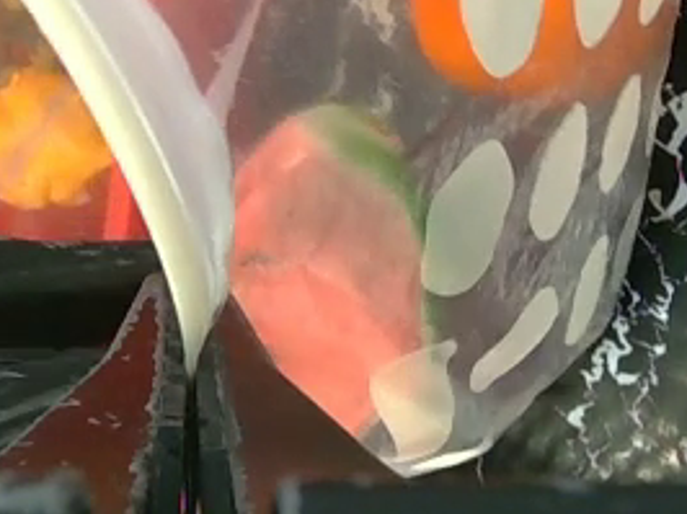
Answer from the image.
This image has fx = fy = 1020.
Of the spot at pixel <510, 466> and the spot at pixel <200, 226>, the lower depth value goes to the spot at pixel <200, 226>.
In terms of distance to the camera, between the spot at pixel <112, 313> and the spot at pixel <675, 442> the larger belongs to the spot at pixel <675, 442>.
Of the spot at pixel <89, 290> and the spot at pixel <683, 458>, the more remote from the camera is the spot at pixel <683, 458>.
The z-distance from the camera to the spot at pixel <546, 450> is 35.6 centimeters.
